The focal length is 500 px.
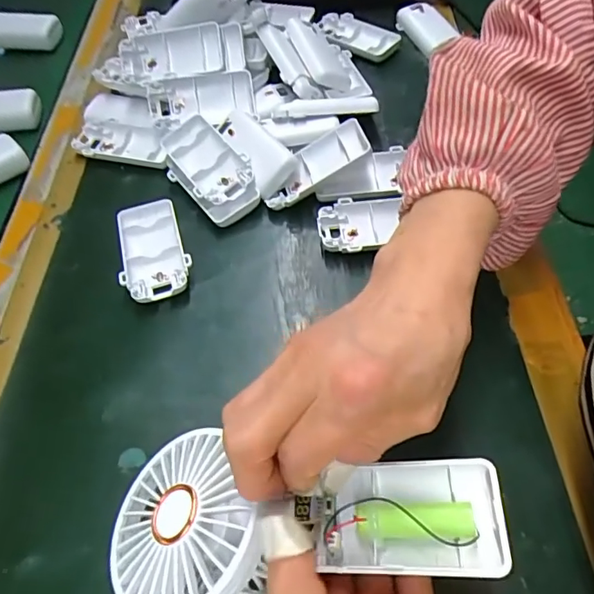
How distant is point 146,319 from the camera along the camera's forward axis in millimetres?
364

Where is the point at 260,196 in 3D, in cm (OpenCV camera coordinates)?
(-3.0, -8.2, 40.8)

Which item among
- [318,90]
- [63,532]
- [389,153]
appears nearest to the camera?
[63,532]

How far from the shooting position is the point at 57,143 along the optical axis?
0.477 metres

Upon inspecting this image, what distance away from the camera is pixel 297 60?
0.477m

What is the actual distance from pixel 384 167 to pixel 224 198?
14.0cm

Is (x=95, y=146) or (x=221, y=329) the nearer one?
(x=221, y=329)

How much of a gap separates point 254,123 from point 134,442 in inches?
10.95

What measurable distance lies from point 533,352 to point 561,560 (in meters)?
0.123

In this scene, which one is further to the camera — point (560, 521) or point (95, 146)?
point (95, 146)

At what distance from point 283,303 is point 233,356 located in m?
0.055

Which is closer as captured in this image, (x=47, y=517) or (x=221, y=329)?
(x=47, y=517)

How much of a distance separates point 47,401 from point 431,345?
0.254m

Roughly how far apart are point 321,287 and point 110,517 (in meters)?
0.203

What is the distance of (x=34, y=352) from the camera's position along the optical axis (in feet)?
1.137

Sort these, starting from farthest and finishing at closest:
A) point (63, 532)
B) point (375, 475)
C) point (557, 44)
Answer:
point (63, 532) > point (557, 44) > point (375, 475)

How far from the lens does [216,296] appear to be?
37.0 cm

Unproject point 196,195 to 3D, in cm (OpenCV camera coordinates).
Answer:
(-8.2, -8.3, 40.7)

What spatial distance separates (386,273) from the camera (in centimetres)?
23.5

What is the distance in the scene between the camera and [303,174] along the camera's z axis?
1.378 ft

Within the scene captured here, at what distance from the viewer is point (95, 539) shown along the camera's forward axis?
0.921 ft

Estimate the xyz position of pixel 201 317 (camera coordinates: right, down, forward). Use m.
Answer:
(-0.068, 0.015, 0.357)

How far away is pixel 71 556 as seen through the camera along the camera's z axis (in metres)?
0.276
